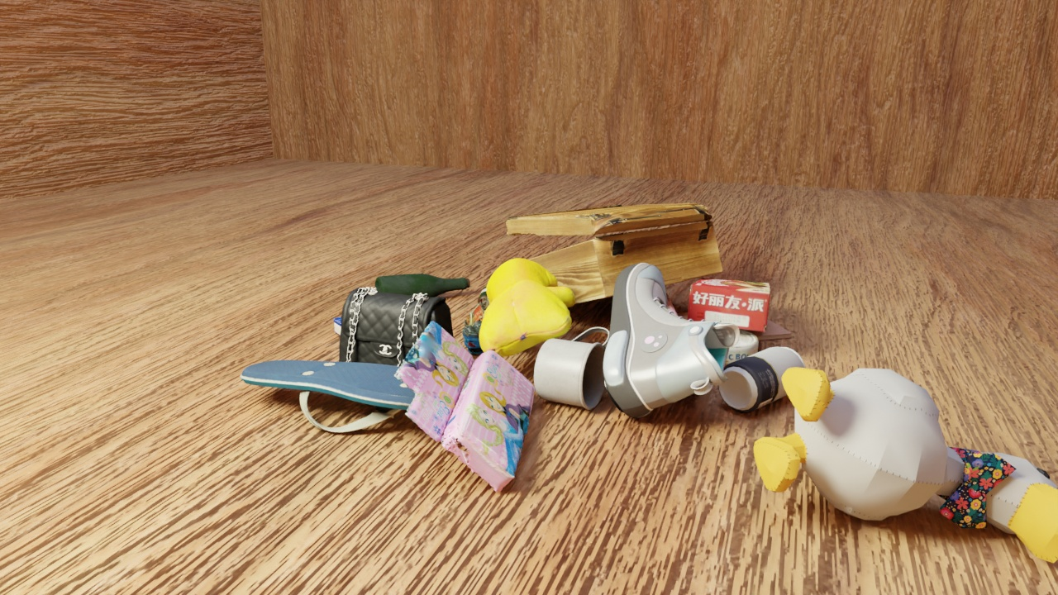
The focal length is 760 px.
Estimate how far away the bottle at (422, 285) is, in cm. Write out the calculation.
Edge pixels: (374, 282), (468, 287)
Physical size ~ 17.1 cm
Size in the image = sqrt((468 - 374)**2 + (287 - 282)**2) = 94 px
Depth = focal length * physical size / size in the image = 760 * 17.1 / 94 = 138.3 cm
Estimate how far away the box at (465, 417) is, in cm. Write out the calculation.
Edge pixels: (406, 355), (521, 451)
Physical size ~ 16.9 cm
Size in the image = sqrt((521 - 406)**2 + (451 - 355)**2) = 150 px
Depth = focal length * physical size / size in the image = 760 * 16.9 / 150 = 85.6 cm
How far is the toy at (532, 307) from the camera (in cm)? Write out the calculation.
Edge pixels: (515, 258), (515, 354)
Physical size ~ 13.5 cm
Size in the image = 354 - 258 = 96 px
Depth = focal length * physical size / size in the image = 760 * 13.5 / 96 = 106.9 cm
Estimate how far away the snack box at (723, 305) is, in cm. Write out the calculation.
Edge pixels: (688, 301), (769, 308)
Physical size ~ 12.8 cm
Size in the image = sqrt((769 - 688)**2 + (308 - 301)**2) = 81 px
Depth = focal length * physical size / size in the image = 760 * 12.8 / 81 = 120.1 cm
